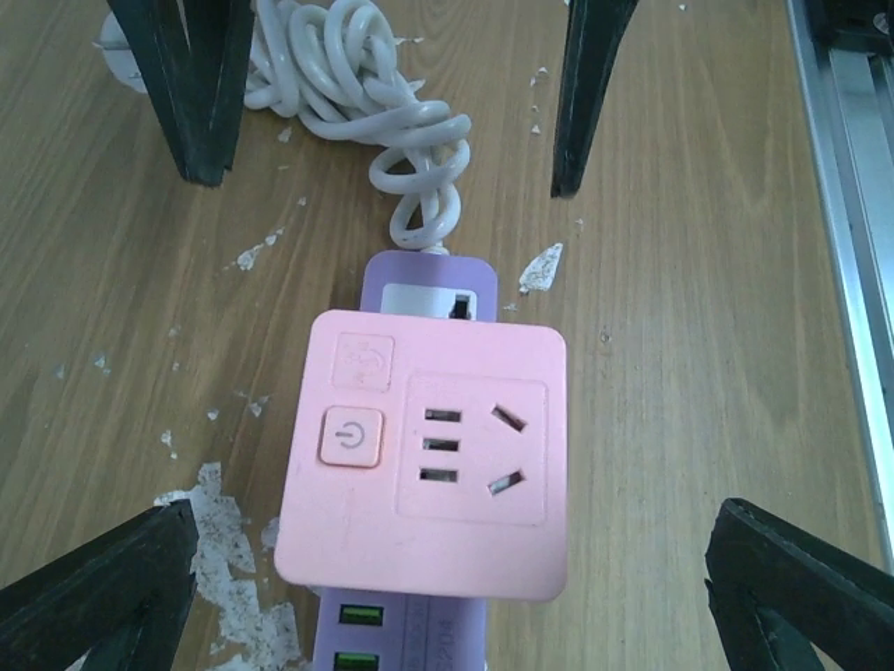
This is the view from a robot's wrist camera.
estimated width of the plug at (426, 478)	5.8 centimeters
